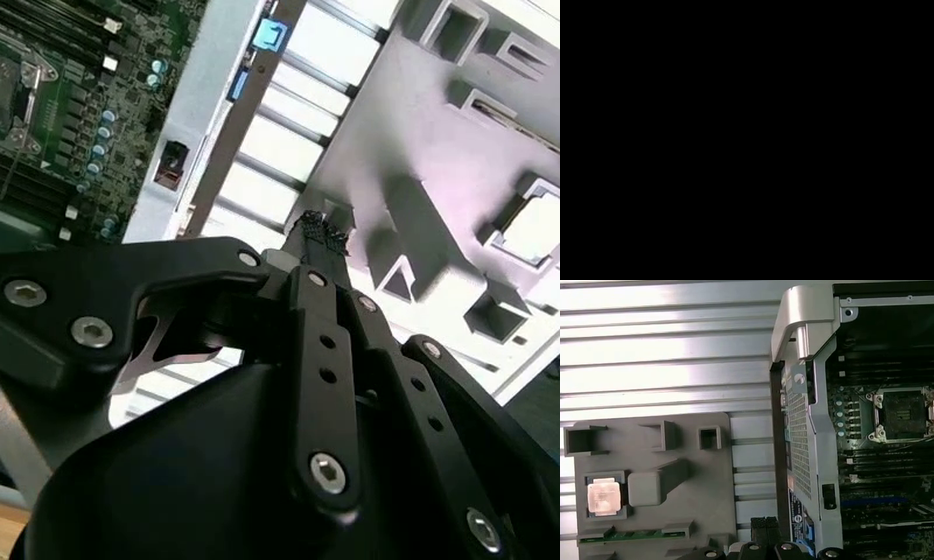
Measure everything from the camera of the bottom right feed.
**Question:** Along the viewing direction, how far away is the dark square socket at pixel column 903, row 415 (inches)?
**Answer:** 13.8in

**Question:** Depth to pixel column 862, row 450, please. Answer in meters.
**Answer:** 0.348m

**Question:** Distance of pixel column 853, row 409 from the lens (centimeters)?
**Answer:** 35.2cm

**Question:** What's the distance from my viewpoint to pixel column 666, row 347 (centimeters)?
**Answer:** 37.7cm

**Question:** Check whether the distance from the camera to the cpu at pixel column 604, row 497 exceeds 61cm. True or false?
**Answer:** false

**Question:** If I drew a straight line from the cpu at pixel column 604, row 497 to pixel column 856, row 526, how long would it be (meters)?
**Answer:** 0.317m

